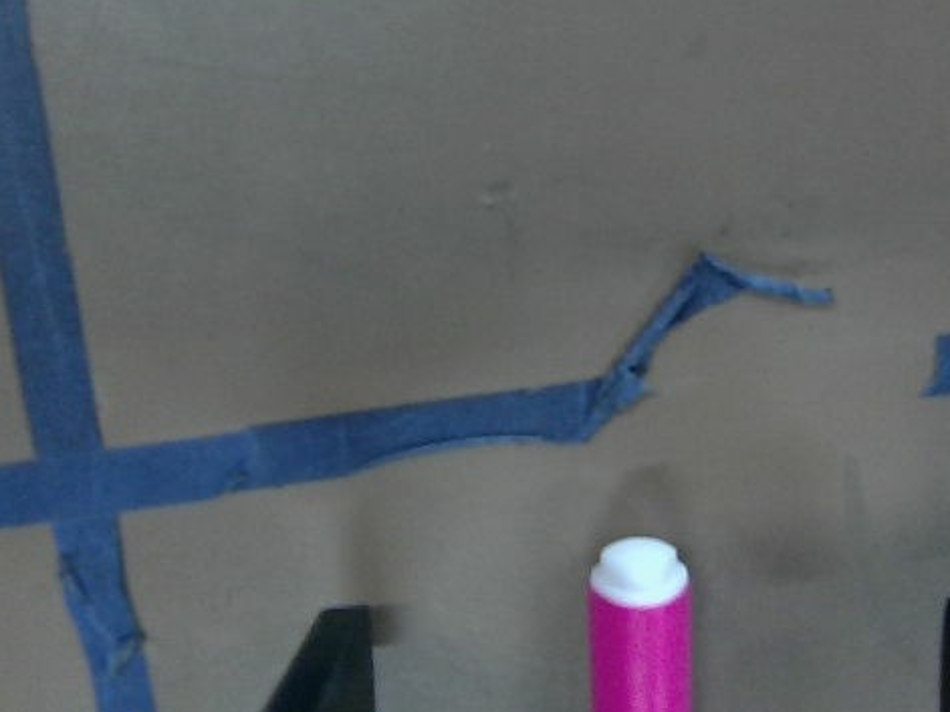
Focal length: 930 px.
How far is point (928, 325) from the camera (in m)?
0.152
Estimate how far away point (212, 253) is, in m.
0.139
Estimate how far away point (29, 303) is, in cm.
13.7
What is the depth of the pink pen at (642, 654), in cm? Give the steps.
True size ≈ 1.6 cm
Edges: (589, 654), (692, 654)
Size in pixels = 692 − 589 = 103 px
Distance = focal length × true size / size in pixels = 930 × 1.6 / 103 = 14.4 cm
